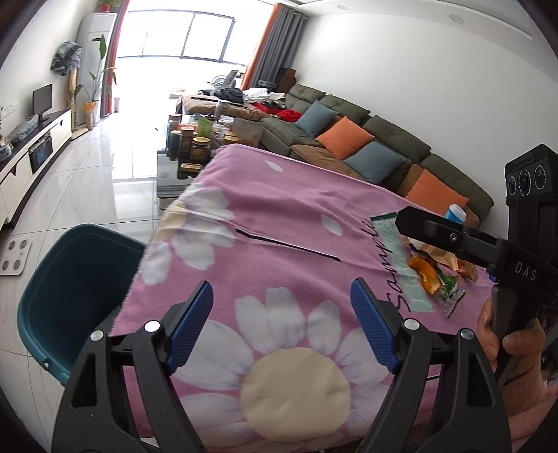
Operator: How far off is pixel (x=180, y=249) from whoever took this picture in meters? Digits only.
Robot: 0.185
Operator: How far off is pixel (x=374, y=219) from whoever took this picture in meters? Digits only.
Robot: 0.355
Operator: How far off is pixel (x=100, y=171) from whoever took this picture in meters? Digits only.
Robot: 1.261
